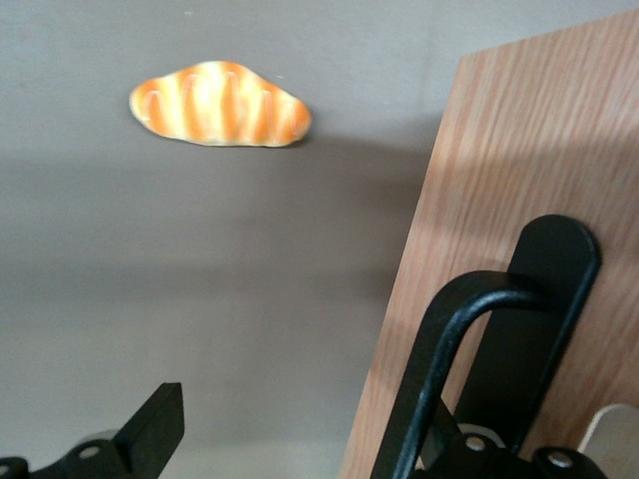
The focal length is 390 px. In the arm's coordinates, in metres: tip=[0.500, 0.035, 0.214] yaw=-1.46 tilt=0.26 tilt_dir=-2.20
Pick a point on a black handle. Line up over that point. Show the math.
Black handle: at (469, 370)
Spot straight below the gripper: (264, 227)
Error right in the picture: about 0.071 m
Error up in the picture: about 0.002 m
Picture right, in the arm's axes = (cos(yaw), sin(yaw)) = (cos(-1.46), sin(-1.46)) = (0.111, -0.994)
Picture up, in the arm's axes = (-sin(yaw), cos(yaw)) = (0.994, 0.111)
Move = error right * picture right + error up * picture up = 0.071 * (0.111, -0.994) + 0.002 * (0.994, 0.111) = (0.010, -0.070) m
Target = tip + move = (0.500, 0.035) + (0.010, -0.070) = (0.510, -0.035) m
Length of the move = sqrt(0.010^2 + (-0.070)^2) = 0.071 m
Lined up before moving (within 0.02 m)? 0.071 >= 0.02, so no
